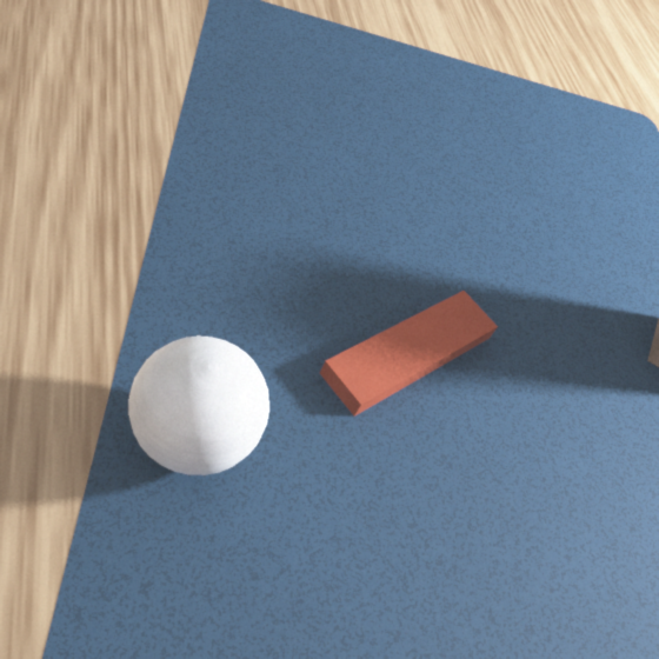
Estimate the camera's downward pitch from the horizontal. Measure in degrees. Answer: 49°
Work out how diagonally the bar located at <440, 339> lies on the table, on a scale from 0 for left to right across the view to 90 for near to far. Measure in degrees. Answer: 39°
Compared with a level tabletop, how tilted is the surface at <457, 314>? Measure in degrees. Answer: 0°
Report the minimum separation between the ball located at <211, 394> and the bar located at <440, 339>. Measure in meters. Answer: 0.058 metres
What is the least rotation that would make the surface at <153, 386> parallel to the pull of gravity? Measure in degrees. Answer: 40°
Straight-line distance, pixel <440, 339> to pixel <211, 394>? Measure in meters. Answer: 0.180 metres
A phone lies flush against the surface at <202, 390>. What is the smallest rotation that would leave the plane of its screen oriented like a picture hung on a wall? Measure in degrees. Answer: 68°
